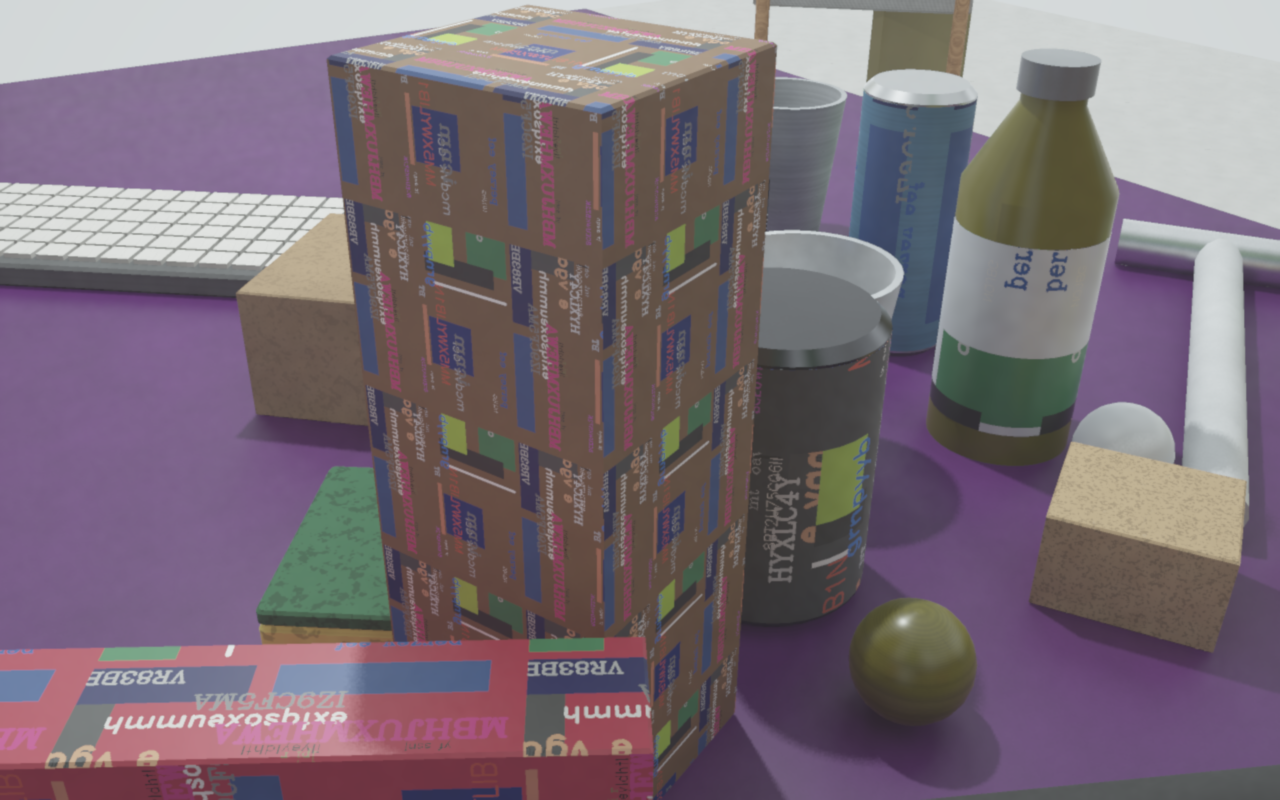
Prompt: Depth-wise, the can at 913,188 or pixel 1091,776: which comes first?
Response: pixel 1091,776

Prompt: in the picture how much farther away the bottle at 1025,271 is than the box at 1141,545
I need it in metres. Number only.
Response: 0.070

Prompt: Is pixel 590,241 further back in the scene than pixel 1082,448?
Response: No.

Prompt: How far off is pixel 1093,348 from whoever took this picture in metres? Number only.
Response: 0.628

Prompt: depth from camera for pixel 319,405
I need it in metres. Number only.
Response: 0.550

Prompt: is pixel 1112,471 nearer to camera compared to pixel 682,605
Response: No.

